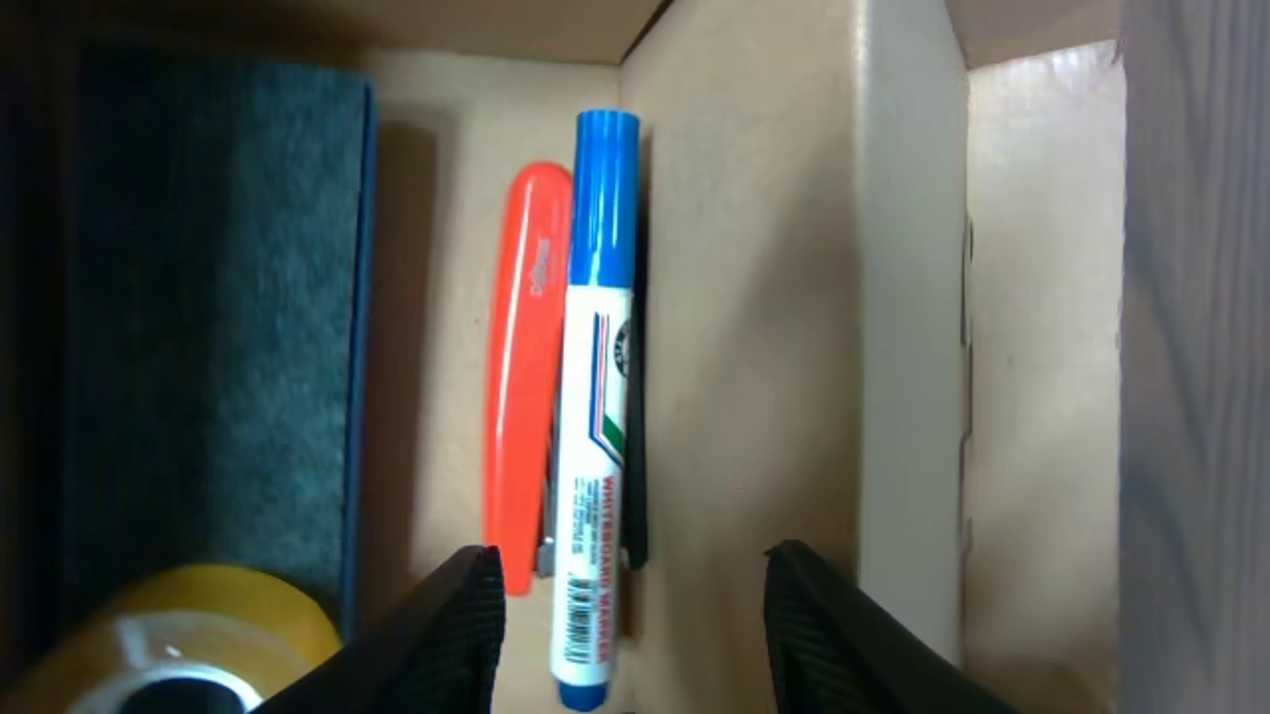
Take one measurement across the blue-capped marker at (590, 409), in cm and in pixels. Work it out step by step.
Real size ≈ 1.5 cm
Endpoints: (559, 408), (625, 411)
Size in pixels = √((625 - 559)² + (411 - 408)²) = 66 px
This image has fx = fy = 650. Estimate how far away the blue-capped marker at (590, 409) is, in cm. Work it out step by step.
Depth = focal length × real size / size in pixels = 650 × 1.5 / 66 = 14.8 cm
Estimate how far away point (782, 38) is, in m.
0.10
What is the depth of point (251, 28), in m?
0.14
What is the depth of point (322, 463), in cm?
13.5
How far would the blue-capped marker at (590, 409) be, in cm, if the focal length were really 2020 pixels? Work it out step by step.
Depth = focal length × real size / size in pixels = 2020 × 1.5 / 66 = 45.9 cm
